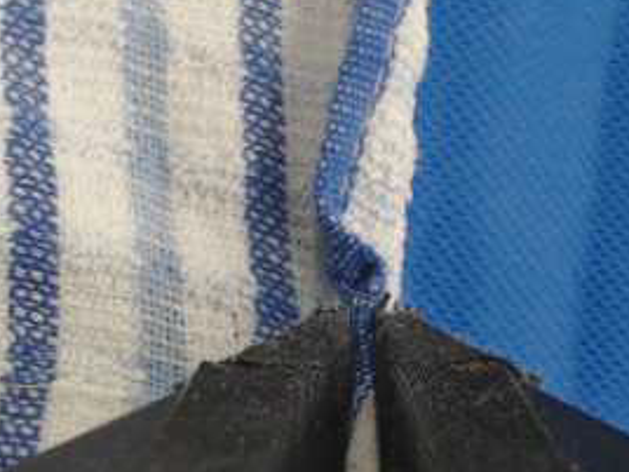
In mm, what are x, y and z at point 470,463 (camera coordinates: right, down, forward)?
(10, 15, 98)

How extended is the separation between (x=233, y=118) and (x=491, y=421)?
0.069m

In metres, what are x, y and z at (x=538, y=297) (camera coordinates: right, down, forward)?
(0.027, 0.007, 0.179)

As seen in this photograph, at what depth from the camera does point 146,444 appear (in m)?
0.104

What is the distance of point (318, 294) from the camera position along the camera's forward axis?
0.168 meters

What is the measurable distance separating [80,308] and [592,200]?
2.50 inches

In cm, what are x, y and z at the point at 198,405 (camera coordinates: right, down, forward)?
(-0.9, 1.3, 11.6)

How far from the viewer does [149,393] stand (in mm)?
162

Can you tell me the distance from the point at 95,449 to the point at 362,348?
0.169 feet

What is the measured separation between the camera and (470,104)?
0.179m

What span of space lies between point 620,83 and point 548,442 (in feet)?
0.282

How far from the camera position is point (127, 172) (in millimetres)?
166

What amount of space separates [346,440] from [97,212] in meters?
0.039

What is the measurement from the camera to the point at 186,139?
0.168 m

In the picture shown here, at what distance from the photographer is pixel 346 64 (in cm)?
16.7

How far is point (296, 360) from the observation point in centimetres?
13.0

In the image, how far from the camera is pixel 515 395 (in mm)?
120
